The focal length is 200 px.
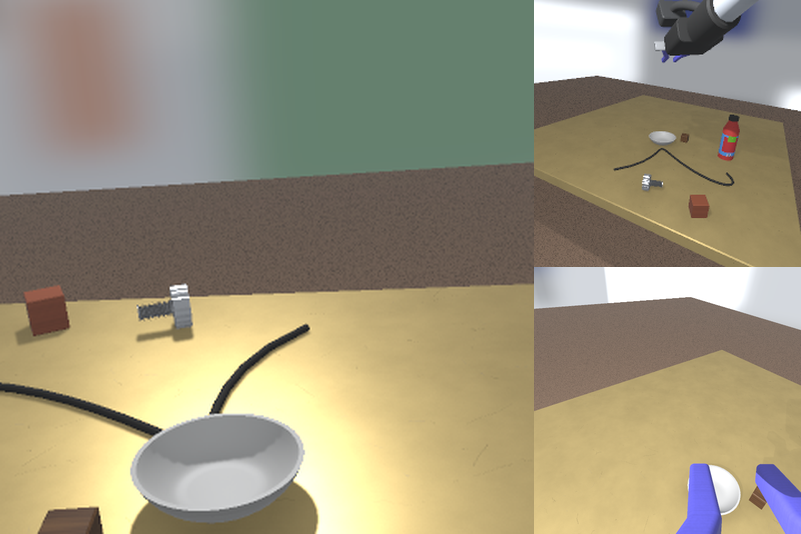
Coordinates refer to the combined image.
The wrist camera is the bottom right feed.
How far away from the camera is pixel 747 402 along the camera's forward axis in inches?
24.39

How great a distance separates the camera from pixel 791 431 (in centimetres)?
52.2

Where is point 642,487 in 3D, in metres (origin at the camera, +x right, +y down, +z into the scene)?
(-0.046, 0.163, 0.385)

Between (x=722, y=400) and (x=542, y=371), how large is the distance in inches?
78.85

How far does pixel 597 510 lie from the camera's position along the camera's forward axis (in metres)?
0.35

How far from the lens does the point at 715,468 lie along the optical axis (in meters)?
0.40

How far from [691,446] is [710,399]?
20.0 centimetres

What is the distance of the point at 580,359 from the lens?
7.596 feet

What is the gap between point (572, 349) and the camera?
249.5 centimetres

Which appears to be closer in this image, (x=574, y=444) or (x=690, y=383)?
(x=574, y=444)

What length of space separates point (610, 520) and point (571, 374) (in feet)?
6.44

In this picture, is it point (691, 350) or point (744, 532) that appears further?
point (691, 350)

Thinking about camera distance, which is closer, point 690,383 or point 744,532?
point 744,532

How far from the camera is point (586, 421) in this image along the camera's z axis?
51.8 centimetres

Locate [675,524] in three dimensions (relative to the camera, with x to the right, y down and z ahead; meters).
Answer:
(0.014, 0.204, 0.336)

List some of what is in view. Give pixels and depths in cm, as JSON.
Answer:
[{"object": "bowl", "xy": [725, 489], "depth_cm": 38.1}, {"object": "cube", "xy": [758, 498], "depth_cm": 35.1}]

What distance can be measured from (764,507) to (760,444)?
157 millimetres

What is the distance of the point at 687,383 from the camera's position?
2.265 feet
